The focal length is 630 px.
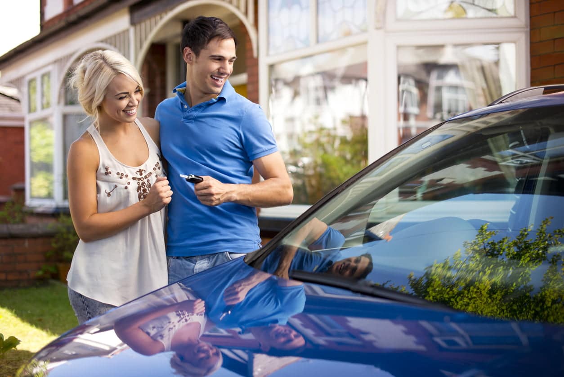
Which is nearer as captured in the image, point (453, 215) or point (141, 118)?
point (453, 215)

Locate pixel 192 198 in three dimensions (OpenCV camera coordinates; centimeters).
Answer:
(-38, 4, 271)

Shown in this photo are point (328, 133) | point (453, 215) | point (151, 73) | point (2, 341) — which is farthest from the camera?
point (151, 73)

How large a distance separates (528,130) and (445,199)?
39cm

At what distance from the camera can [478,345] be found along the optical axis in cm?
137

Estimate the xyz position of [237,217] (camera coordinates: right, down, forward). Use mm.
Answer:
(-192, 124, 2725)

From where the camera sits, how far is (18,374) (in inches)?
69.1

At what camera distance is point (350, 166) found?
650 centimetres

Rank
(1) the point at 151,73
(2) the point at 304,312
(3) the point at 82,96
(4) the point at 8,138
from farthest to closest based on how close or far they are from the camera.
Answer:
(4) the point at 8,138
(1) the point at 151,73
(3) the point at 82,96
(2) the point at 304,312

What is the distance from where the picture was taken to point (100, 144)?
255 centimetres

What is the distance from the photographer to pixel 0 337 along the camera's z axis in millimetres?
3957

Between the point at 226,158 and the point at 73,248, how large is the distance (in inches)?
241

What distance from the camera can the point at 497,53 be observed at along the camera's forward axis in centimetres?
546

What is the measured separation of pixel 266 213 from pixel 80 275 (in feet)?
15.6

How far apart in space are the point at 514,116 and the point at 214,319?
47.1 inches

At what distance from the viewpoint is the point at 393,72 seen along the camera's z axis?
570cm

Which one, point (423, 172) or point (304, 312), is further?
point (423, 172)

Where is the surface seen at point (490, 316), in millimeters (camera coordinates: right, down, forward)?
(511, 314, 1553)

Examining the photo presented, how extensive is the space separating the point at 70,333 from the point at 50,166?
1246 cm

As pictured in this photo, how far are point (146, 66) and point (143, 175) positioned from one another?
874 cm

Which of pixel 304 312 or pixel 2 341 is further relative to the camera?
pixel 2 341

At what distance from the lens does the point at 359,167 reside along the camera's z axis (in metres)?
6.35

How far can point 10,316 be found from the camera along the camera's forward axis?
6.26 metres
